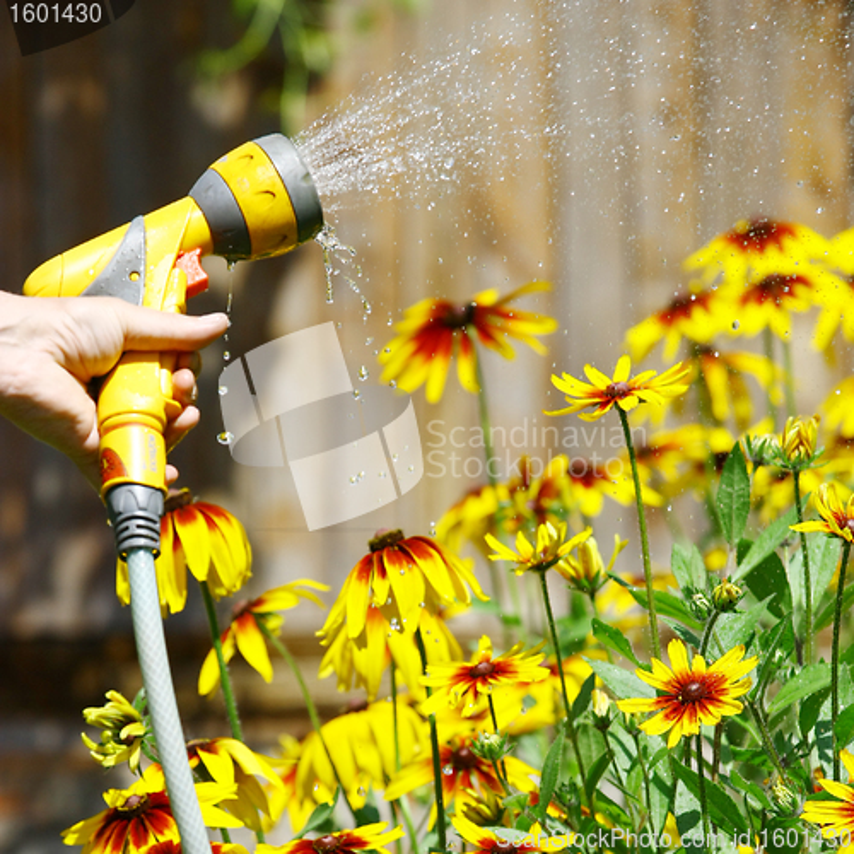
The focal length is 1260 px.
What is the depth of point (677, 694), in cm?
53.6
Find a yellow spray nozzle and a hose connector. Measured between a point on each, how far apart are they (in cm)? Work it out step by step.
Yellow spray nozzle: pixel (171, 274), depth ≈ 67.4 cm
Hose connector: pixel (135, 518), depth ≈ 60.0 cm
Gap across the image ≈ 12.5 cm
Depth gap = 67.4 - 60.0 = 7.4 cm
Total distance = sqrt(gap across the image^2 + depth gap^2) = sqrt(12.5^2 + 7.4^2) = 14.5 cm
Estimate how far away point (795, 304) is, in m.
0.767
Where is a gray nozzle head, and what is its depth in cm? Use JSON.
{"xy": [294, 183], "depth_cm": 66.6}
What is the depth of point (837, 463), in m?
0.721
